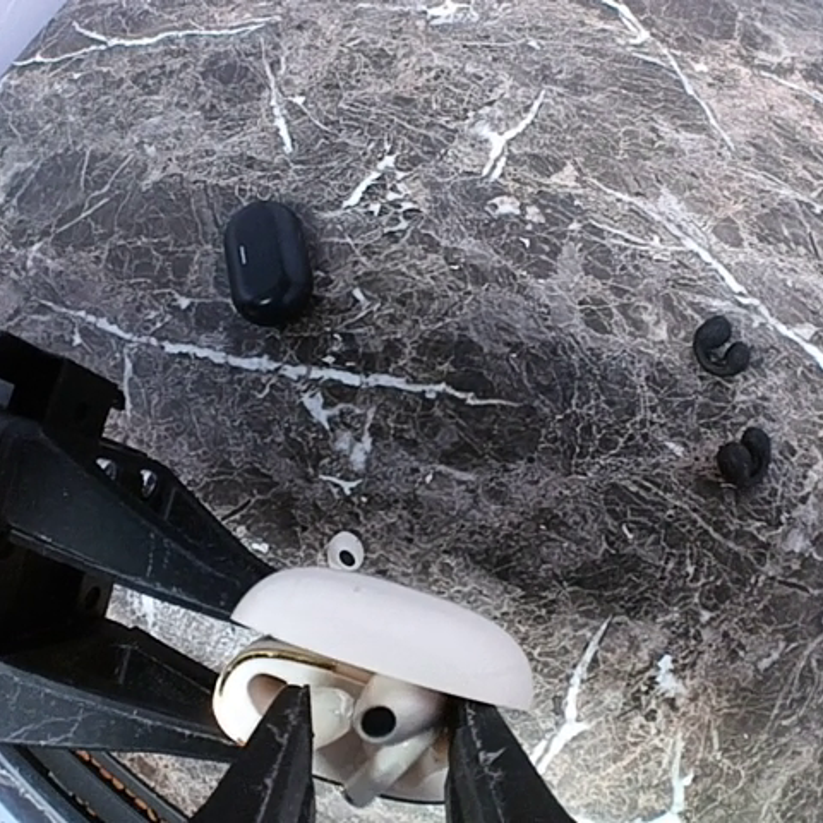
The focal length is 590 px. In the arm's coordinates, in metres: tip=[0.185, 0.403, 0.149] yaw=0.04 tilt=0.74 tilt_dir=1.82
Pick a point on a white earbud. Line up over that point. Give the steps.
White earbud: pixel (343, 549)
Spot straight below the gripper: (380, 711)
Error right in the image: about -0.042 m
Error up in the image: about 0.036 m
Image right, in the arm's axes = (cos(yaw), sin(yaw)) = (cos(0.04), sin(0.04)) = (0.999, 0.040)
Image up, in the arm's axes = (-sin(yaw), cos(yaw)) = (-0.040, 0.999)
Move = error right * image right + error up * image up = -0.042 * (0.999, 0.040) + 0.036 * (-0.040, 0.999) = (-0.043, 0.034) m
Target = tip + move = (0.185, 0.403) + (-0.043, 0.034) = (0.142, 0.437) m
Length of the move = sqrt((-0.043)^2 + 0.034^2) = 0.055 m
Already lined up (within 0.02 m)? 0.055 >= 0.02, so no
